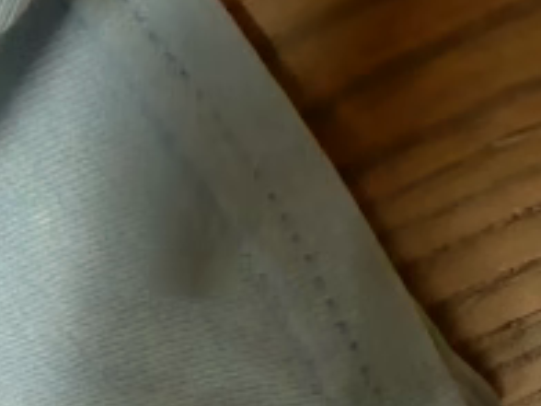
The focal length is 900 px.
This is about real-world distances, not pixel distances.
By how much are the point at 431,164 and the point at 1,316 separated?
2.47 inches

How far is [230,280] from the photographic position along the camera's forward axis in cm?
12.1

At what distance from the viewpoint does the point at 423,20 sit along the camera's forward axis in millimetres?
109

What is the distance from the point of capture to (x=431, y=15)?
0.108 metres

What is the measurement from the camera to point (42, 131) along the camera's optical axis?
0.115 m

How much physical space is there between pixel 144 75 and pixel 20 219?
0.088ft

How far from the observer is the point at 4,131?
0.378 feet

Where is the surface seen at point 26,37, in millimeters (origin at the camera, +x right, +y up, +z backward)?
(-30, 21, -110)

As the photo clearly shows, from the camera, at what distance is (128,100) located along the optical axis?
0.370ft

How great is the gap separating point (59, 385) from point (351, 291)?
0.146 ft

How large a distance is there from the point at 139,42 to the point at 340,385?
0.054m

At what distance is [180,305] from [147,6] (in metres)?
0.040

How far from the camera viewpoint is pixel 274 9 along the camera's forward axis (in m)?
0.109

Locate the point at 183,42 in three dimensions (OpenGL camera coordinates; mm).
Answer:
(-11, 20, -110)

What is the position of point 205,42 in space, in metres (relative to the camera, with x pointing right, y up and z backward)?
(-0.008, 0.020, -0.109)

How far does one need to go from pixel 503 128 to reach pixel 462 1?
0.056 feet

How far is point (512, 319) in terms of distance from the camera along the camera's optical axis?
12.2 centimetres

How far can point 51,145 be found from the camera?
0.380 ft
